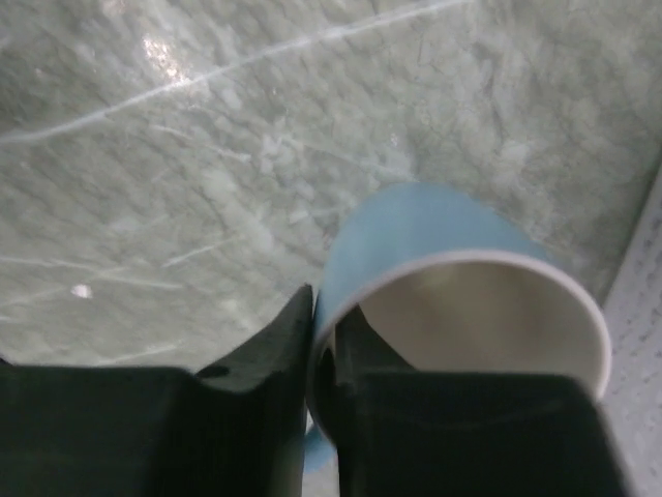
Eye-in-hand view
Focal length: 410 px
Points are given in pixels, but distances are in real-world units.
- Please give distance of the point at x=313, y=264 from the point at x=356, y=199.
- around 1.6 inches
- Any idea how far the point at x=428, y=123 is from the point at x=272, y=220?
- around 3.4 inches
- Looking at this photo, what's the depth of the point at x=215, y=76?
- around 6.9 inches
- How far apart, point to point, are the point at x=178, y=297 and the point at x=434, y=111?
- around 6.3 inches
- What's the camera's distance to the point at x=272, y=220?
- around 7.9 inches
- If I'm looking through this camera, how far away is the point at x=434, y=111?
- around 7.1 inches
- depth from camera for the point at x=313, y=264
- around 8.3 inches
